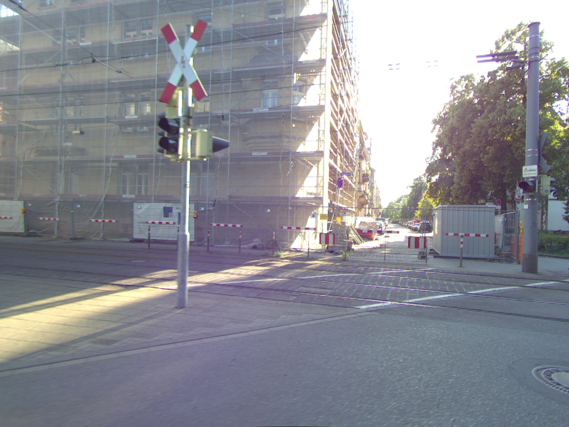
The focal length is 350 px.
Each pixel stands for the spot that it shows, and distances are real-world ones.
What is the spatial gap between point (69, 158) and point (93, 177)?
1.66 meters

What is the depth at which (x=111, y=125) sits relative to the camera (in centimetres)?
2081

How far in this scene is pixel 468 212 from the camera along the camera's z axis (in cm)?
1441

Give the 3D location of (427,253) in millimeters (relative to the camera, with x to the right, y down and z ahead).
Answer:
(6281, 1668, 15083)

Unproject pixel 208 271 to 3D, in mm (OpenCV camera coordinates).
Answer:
(-1863, 1384, 8723)

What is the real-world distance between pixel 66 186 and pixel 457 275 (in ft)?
73.3

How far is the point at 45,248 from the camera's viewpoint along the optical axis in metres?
13.2

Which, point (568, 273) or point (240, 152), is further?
point (240, 152)

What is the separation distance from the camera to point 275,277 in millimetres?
8138

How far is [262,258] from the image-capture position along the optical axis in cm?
1142

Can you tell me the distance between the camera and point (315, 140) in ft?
51.7

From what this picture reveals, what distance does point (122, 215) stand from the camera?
2034 centimetres

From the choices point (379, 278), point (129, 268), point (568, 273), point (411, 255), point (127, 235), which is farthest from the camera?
point (127, 235)

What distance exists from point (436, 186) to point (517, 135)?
2470cm

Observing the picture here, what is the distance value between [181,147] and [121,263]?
18.8 feet

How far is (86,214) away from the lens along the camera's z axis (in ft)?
63.2

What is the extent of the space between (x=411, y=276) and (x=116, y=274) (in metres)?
7.07

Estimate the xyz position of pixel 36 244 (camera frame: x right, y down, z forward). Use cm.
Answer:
(-1025, 123, 1483)

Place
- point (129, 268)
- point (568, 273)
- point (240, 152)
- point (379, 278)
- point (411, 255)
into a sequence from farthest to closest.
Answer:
point (240, 152), point (411, 255), point (568, 273), point (129, 268), point (379, 278)

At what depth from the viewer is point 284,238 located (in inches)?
632

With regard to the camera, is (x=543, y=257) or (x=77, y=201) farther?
(x=77, y=201)

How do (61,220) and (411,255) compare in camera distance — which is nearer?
(411,255)

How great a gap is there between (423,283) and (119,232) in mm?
17508
